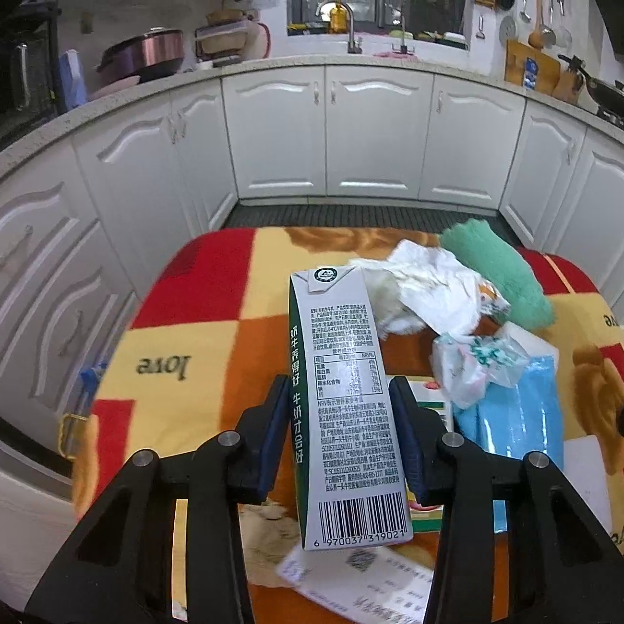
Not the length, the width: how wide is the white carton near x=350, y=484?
about 3.3 cm
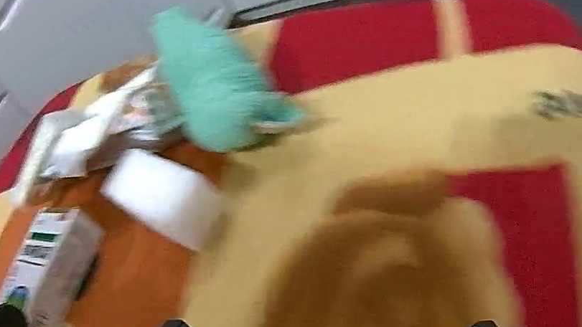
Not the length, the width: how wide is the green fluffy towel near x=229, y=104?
about 4.7 cm
